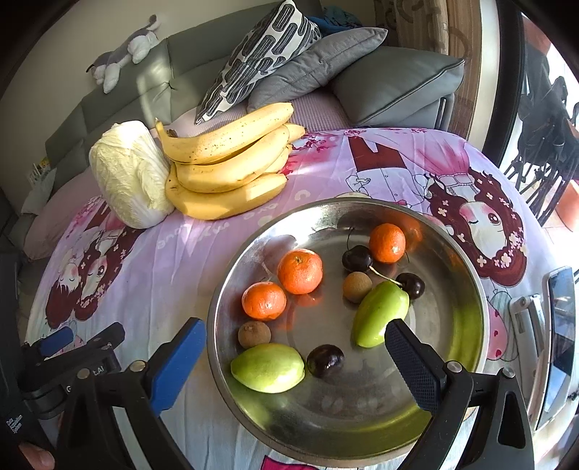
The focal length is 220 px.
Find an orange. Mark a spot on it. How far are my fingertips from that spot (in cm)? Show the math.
Where the fingertips would meet: at (295, 316), depth ≈ 12.9 cm
Orange: at (300, 271), depth ≈ 18.1 cm
Forward = object depth - fingertip depth = 18.1 - 12.9 = 5.2 cm
Right of the fingertips ≈ 0.4 cm
Down from the fingertips ≈ -2.3 cm
Straight-line distance = √(forward² + right² + down²) = √(5.2² + 0.4² + (-2.3)²) = 5.7 cm
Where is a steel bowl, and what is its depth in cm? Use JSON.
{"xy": [360, 417], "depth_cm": 13.4}
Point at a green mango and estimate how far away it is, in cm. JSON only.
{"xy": [387, 302], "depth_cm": 15.1}
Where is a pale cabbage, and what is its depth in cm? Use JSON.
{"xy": [129, 167], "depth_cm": 20.0}
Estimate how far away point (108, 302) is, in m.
0.232
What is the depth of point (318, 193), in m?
0.273
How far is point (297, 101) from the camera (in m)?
0.478
